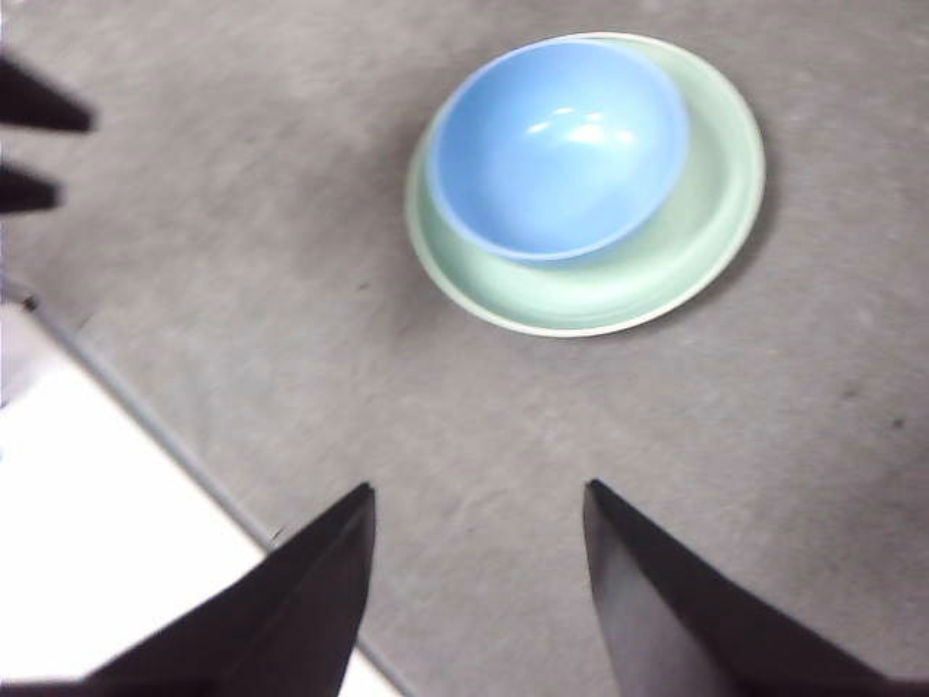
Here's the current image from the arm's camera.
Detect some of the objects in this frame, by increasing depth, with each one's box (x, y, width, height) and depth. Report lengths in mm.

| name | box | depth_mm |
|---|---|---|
| light green plate | [406, 33, 359, 304] | 357 |
| blue bowl | [425, 39, 263, 222] | 405 |

